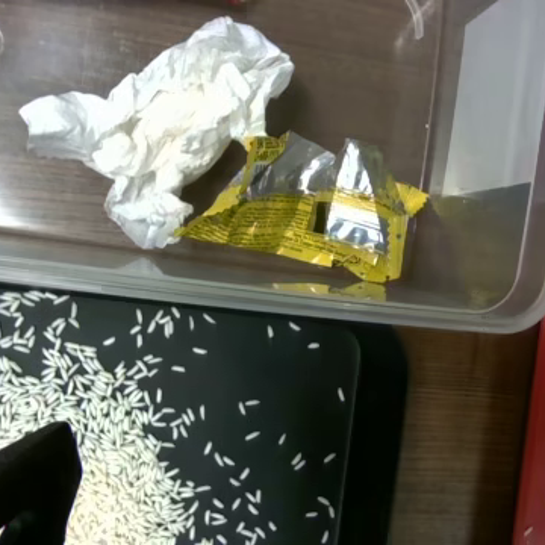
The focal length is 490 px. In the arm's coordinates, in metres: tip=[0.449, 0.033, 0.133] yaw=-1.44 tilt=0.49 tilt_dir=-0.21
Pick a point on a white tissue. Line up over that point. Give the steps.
White tissue: at (149, 135)
Where the gripper would land: (265, 347)
Gap right in the image ≈ -0.049 m
Gap up in the image ≈ 0.088 m
Image right, in the arm's axes = (cos(yaw), sin(yaw)) = (cos(-1.44), sin(-1.44)) = (0.130, -0.991)
Image up, in the arm's axes = (-sin(yaw), cos(yaw)) = (0.991, 0.130)
Move = gap right × image right + gap up × image up = -0.049 × (0.130, -0.991) + 0.088 × (0.991, 0.130) = (0.081, 0.060) m
Target = tip + move = (0.449, 0.033) + (0.081, 0.060) = (0.530, 0.093) m
Distance to move = √(0.081² + 0.060²) = 0.101 m
Lined up to begin with (within 0.02 m)? 0.101 ≥ 0.02, so no
